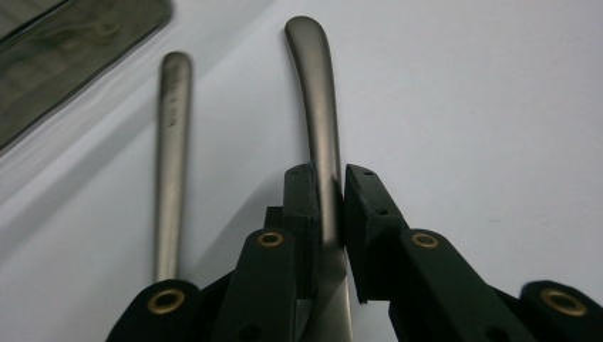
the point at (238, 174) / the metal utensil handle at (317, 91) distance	4 cm
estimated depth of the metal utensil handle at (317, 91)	12 cm
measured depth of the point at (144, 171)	11 cm
